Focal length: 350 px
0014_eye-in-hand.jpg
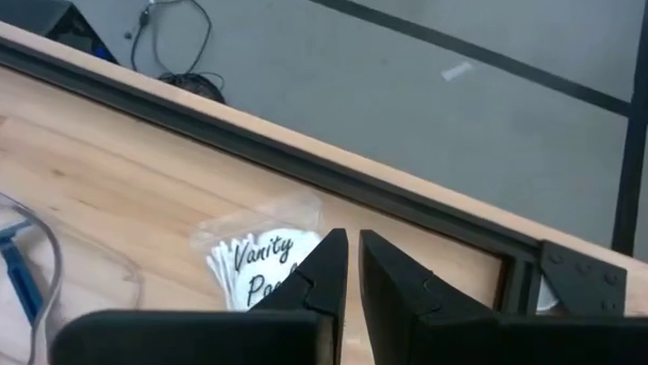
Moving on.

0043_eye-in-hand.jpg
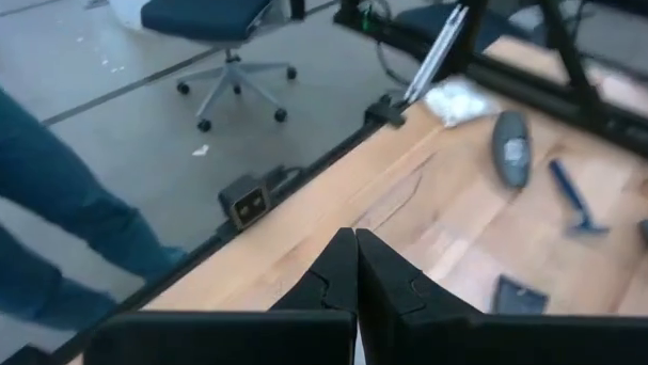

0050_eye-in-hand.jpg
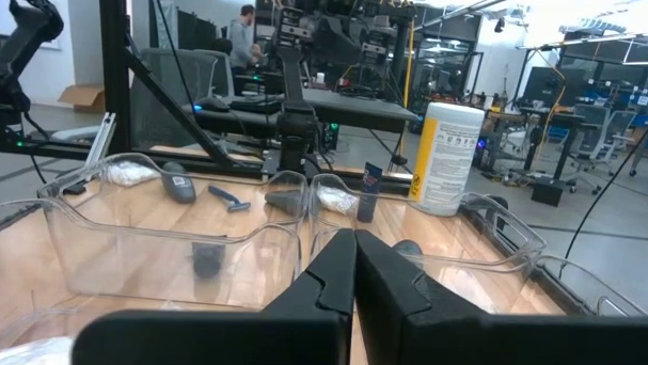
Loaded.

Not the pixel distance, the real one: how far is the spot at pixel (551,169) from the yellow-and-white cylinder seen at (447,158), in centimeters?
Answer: Around 520.1 centimetres.
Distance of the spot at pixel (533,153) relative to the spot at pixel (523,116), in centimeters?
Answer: Around 52.6 centimetres.
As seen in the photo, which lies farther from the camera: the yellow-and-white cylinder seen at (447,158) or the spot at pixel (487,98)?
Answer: The spot at pixel (487,98).
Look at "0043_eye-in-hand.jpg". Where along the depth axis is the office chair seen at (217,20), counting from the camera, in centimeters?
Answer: Around 141.4 centimetres.
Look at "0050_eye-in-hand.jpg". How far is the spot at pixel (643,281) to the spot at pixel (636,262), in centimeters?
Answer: Around 40.4 centimetres.
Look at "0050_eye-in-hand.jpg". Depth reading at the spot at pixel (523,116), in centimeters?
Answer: Around 458.6 centimetres.
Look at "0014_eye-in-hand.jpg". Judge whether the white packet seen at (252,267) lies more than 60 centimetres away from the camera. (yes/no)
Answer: No.
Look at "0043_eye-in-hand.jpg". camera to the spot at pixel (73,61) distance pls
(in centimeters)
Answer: Around 226.4 centimetres.
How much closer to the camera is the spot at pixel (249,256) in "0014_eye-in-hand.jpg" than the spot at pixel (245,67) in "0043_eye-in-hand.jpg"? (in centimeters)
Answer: 168.2 centimetres.
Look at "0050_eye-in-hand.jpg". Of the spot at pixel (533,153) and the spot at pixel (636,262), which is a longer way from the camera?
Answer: The spot at pixel (533,153).
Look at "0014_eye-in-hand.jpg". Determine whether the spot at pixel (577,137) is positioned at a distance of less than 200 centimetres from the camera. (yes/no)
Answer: Yes.
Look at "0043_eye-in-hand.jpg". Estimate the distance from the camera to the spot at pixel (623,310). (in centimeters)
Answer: Around 32.9 centimetres.
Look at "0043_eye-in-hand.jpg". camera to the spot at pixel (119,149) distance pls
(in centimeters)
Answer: Around 169.1 centimetres.
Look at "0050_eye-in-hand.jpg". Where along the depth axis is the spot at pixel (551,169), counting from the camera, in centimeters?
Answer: Around 489.3 centimetres.
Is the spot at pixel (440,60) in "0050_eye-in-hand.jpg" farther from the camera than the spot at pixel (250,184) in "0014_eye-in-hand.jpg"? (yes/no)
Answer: Yes.
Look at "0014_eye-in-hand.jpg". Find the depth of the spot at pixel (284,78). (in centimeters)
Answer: Around 131.5 centimetres.
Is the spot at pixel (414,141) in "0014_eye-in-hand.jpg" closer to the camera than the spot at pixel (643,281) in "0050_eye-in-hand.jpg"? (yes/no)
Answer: Yes.
